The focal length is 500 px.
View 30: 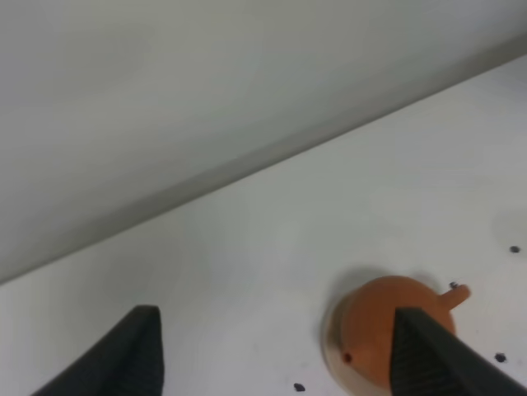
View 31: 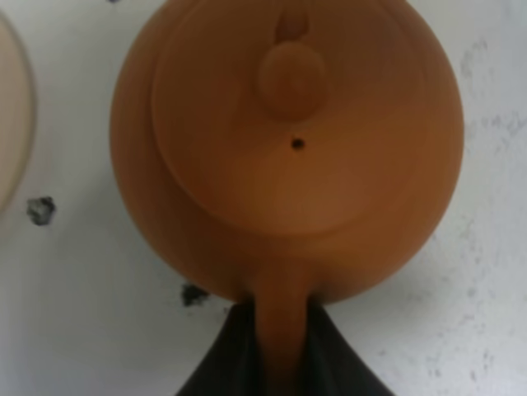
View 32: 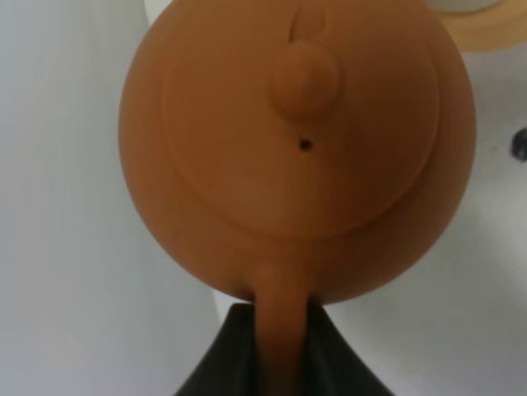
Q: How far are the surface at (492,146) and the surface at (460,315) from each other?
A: 2.5 inches
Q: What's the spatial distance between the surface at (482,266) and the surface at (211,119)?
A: 5.2 inches
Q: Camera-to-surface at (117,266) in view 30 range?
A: 18.5 inches
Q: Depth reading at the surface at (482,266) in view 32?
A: 7.1 inches
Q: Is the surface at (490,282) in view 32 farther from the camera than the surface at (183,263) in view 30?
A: no
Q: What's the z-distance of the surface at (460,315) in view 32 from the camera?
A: 7.5 inches
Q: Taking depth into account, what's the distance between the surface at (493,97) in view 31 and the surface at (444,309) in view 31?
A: 2.8 inches
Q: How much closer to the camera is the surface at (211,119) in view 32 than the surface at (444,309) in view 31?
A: 2.8 inches
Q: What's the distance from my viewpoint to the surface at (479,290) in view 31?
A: 6.4 inches
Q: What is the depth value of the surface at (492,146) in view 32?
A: 6.8 inches
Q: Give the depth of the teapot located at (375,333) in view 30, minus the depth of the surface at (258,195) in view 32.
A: 11.3 inches
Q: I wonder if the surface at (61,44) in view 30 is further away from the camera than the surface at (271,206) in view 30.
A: no
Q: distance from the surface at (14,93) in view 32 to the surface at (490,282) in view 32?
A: 11.0 inches
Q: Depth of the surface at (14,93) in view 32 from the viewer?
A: 12.0 inches
